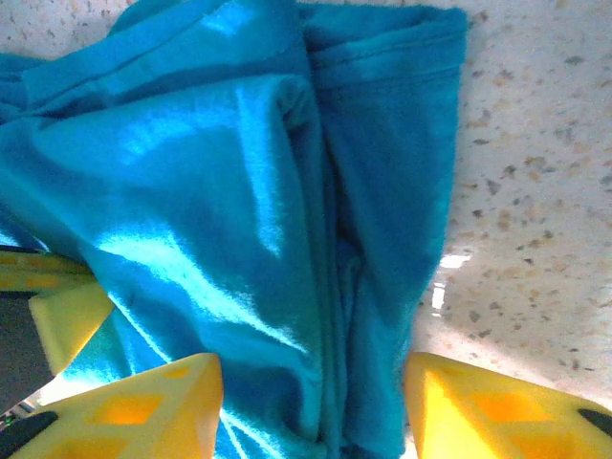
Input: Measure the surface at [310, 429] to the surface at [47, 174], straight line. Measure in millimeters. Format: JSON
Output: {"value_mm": 108}
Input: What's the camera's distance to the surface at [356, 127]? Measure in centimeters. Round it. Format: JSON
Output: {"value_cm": 9}
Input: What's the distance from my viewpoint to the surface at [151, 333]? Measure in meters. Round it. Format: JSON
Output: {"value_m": 0.12}
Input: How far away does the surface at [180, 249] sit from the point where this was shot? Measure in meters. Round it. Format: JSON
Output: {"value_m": 0.09}
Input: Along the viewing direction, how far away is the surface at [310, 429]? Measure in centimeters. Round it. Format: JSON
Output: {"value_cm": 10}
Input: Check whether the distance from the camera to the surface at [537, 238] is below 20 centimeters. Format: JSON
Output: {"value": true}
